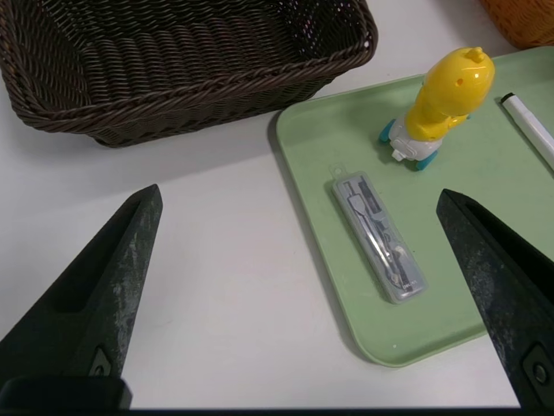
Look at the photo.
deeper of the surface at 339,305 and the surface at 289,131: The surface at 289,131
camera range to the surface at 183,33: 0.41 m
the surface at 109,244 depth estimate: 0.09 m
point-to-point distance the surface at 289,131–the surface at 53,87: 0.22 m
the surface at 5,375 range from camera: 0.06 m
